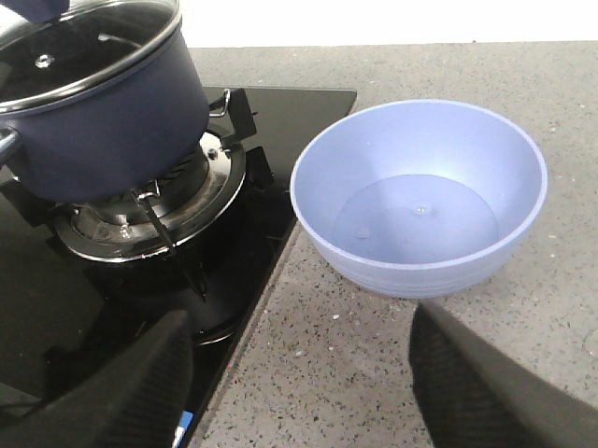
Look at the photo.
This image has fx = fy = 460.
Tell me the along-axis distance from the gripper's tips to the pot seen at column 105, row 106. In mm, please. Roughly is fine.
Answer:
188 mm
For the hand to aim right at the pot seen at column 105, row 106, up or down according to its camera?
Answer:
Up
Does the pot seen at column 105, row 106 appear on the right-hand side relative to the gripper? Reply YES or NO.
Answer:
NO
